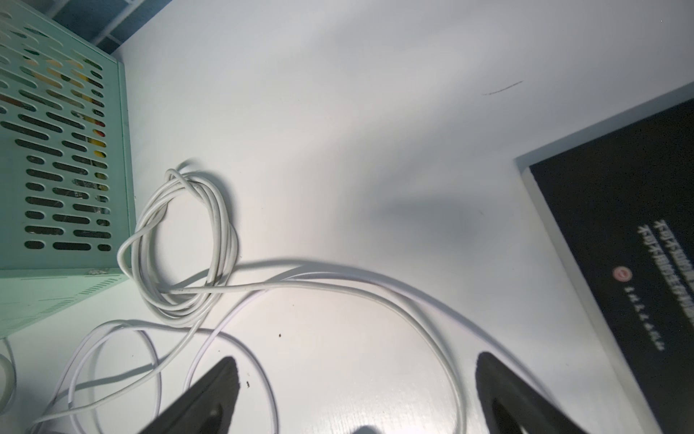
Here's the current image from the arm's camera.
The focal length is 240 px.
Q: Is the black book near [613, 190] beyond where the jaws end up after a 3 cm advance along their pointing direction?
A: yes
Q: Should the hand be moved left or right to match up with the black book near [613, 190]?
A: right
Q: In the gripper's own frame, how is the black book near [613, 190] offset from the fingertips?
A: right: 12.9 cm, up: 4.8 cm, forward: 5.4 cm
